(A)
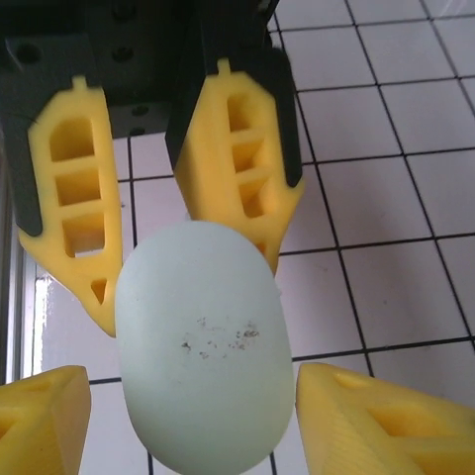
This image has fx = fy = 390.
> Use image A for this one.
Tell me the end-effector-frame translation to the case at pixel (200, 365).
right by 0.1cm / up by 0.9cm / back by 0.3cm
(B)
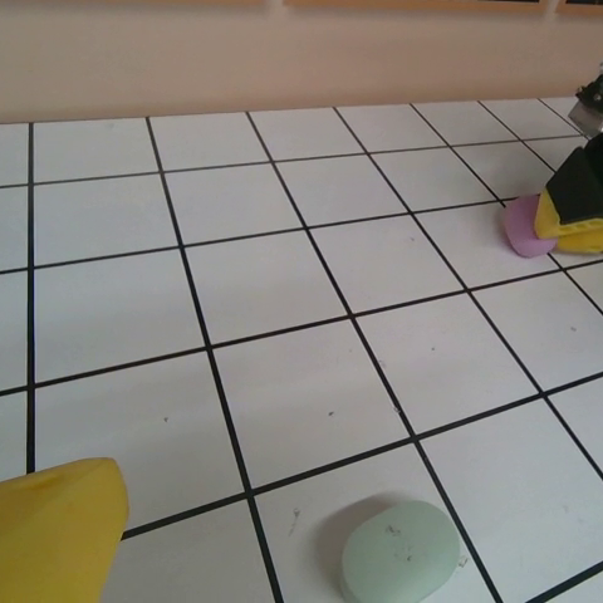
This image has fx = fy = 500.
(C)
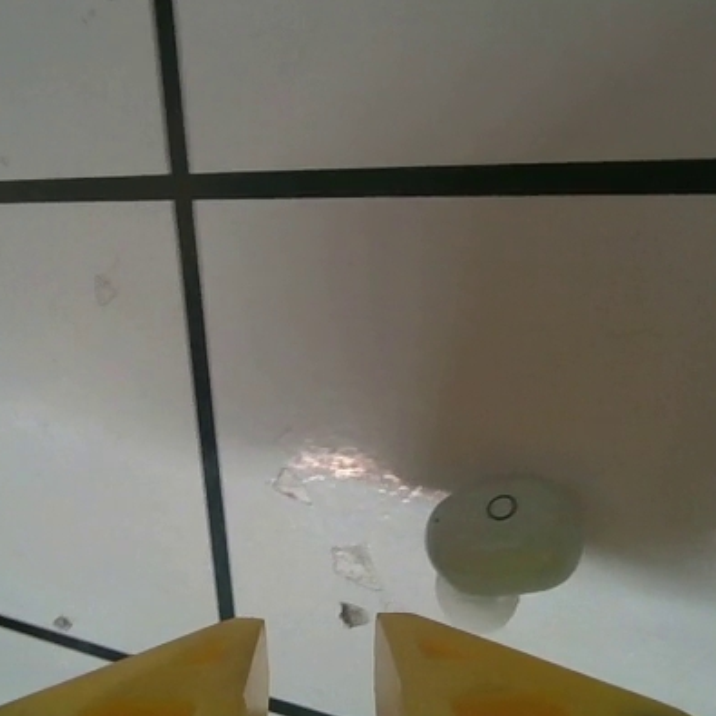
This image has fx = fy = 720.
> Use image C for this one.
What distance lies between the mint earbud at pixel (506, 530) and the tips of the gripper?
2.9cm
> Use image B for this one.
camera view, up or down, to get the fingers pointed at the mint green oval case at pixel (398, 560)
down
